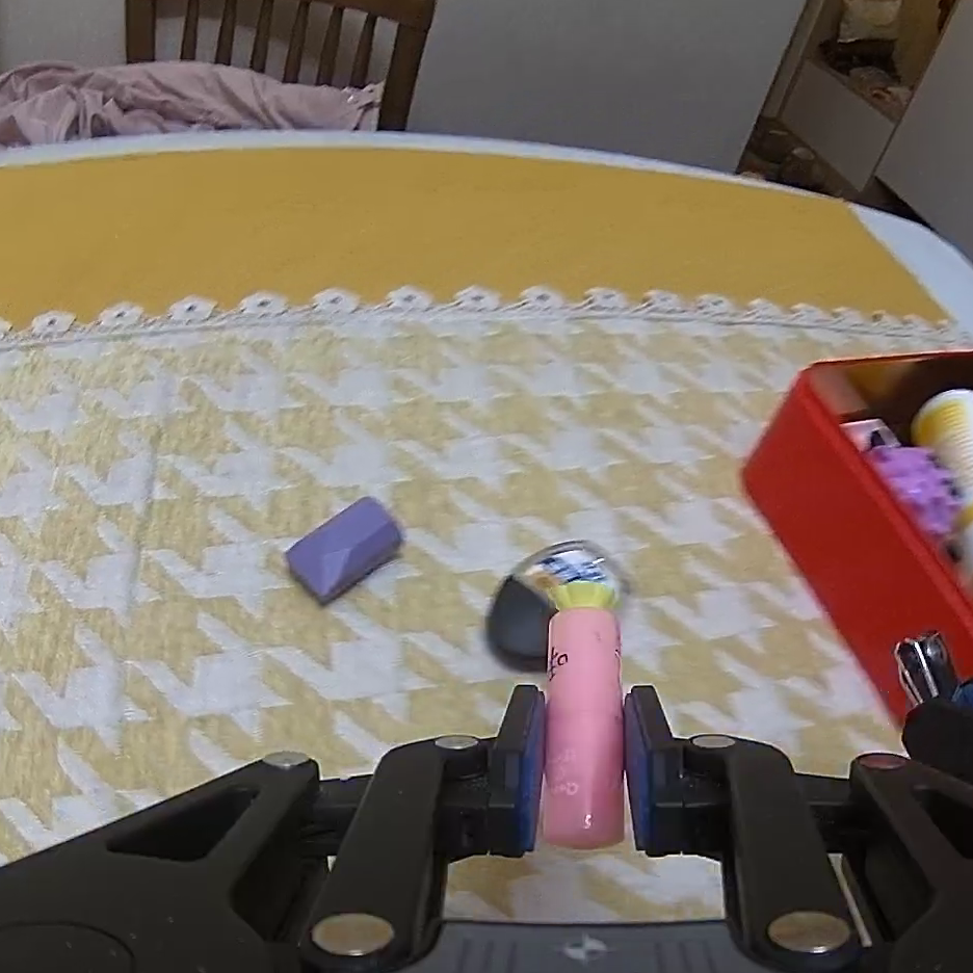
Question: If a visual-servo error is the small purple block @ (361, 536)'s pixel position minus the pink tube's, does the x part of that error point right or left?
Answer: left

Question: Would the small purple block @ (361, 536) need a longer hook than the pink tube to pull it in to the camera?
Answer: yes

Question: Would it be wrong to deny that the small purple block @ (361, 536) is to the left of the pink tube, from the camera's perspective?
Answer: yes

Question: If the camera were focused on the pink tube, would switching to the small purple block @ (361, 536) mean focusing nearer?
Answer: no

